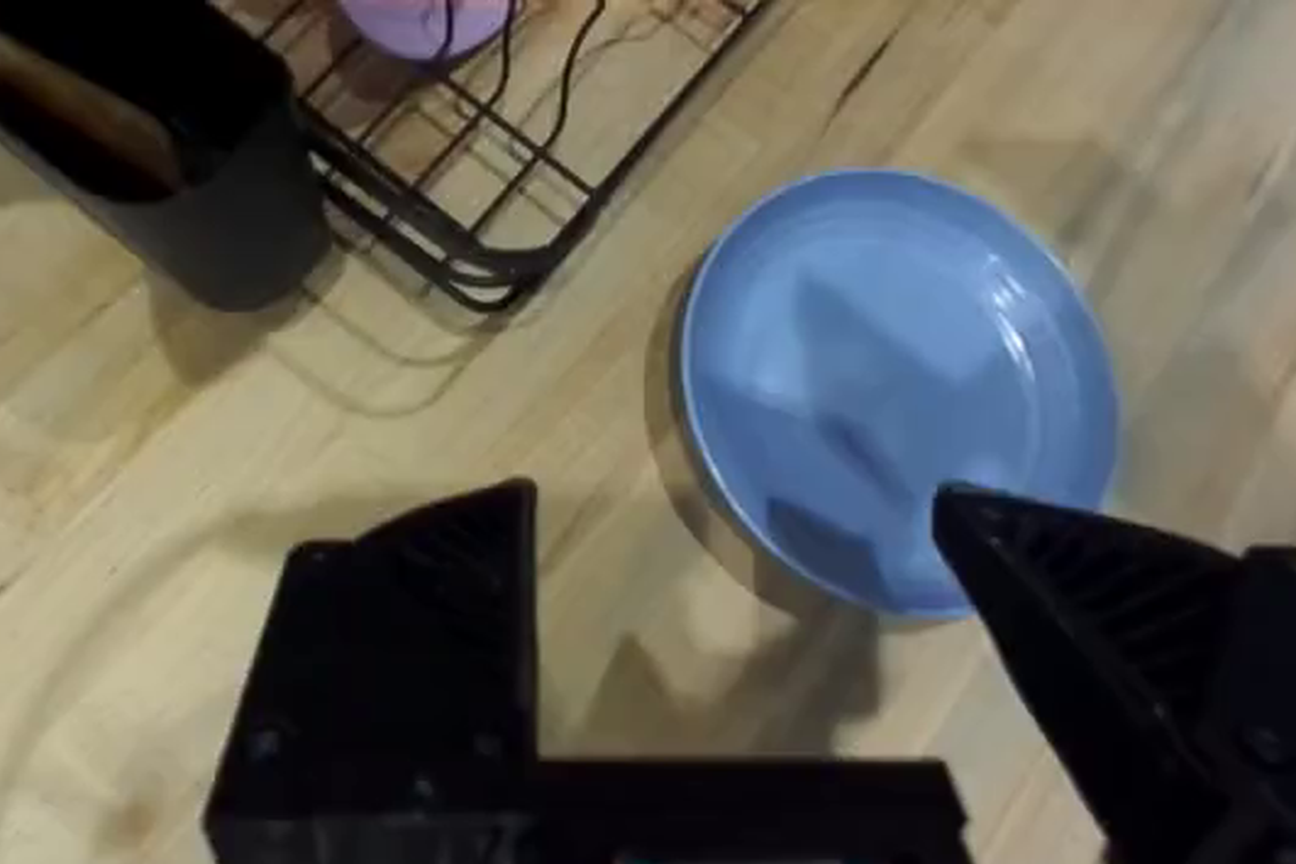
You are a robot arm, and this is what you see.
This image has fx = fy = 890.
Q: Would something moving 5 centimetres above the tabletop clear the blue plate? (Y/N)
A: Y
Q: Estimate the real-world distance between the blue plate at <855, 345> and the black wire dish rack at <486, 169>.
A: Best guess: 16.5 centimetres.
